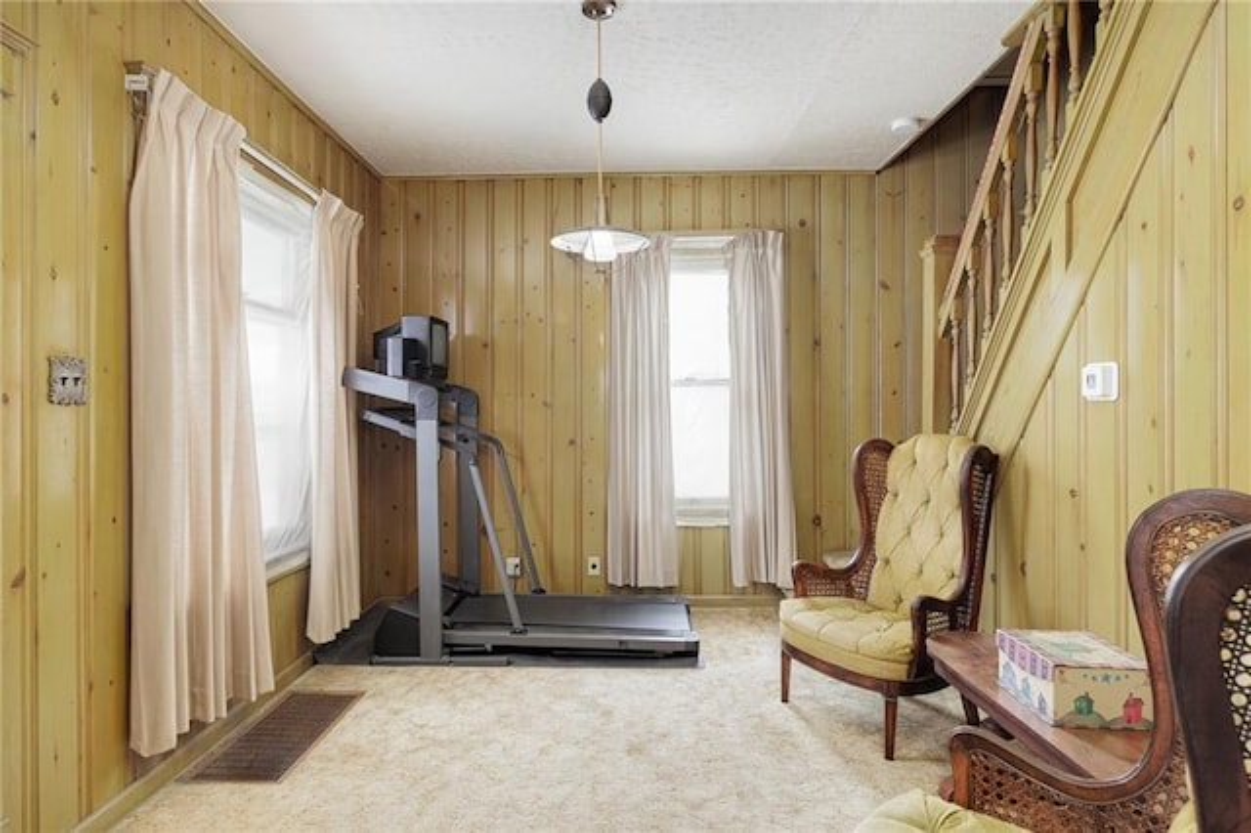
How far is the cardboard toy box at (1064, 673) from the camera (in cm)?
154.4
